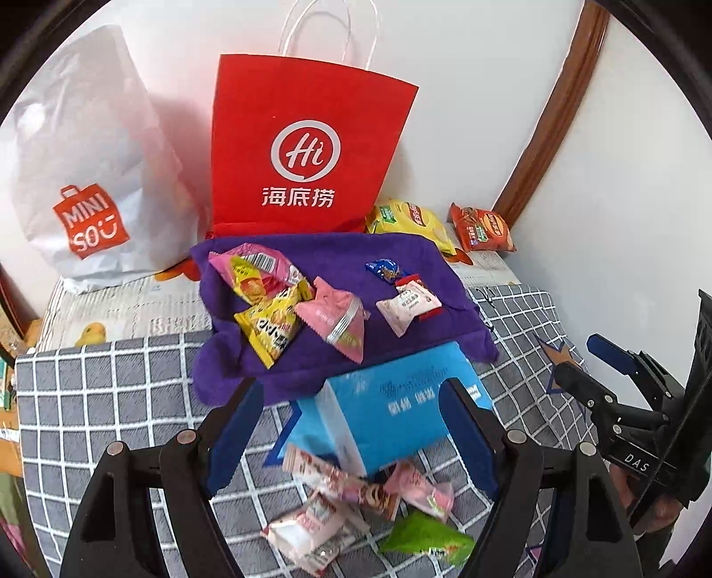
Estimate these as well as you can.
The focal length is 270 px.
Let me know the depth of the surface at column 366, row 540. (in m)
0.179 meters.
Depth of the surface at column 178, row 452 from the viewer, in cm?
5.9 centimeters.
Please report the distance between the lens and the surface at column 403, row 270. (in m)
0.414 meters.
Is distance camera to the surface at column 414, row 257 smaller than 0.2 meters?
No.
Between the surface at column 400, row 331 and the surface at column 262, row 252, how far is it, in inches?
7.4 inches.
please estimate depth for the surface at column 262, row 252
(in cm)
26.1 centimeters.
